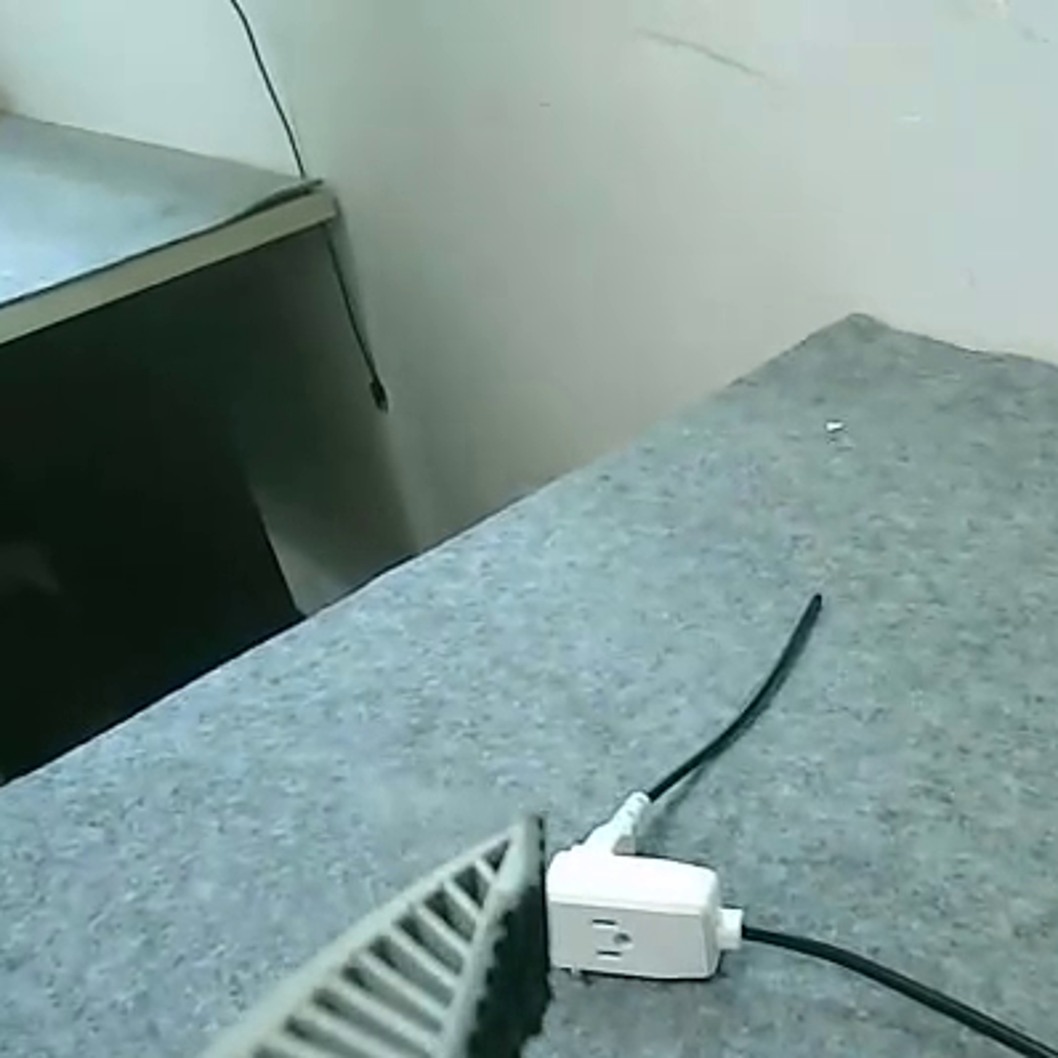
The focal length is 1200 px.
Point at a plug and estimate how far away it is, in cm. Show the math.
Position in the image: (628, 915)
Opposite edges: (636, 977), (648, 861)
Size in the image = √((648 − 636)² + (977 − 861)²) = 117 px
Real size ≈ 3.2 cm
Depth = focal length × real size ÷ size in the image = 1200 × 3.2 ÷ 117 = 32.8 cm
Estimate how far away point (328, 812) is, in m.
0.417
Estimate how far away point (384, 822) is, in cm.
40.7
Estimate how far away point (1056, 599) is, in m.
0.445
